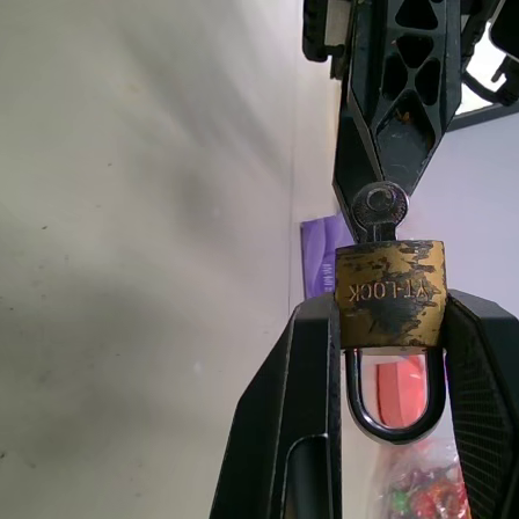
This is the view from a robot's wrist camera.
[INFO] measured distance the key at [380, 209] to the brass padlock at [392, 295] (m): 0.022
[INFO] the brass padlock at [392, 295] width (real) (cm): 2.3
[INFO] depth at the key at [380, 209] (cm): 10.5
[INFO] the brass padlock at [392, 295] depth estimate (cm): 9.4
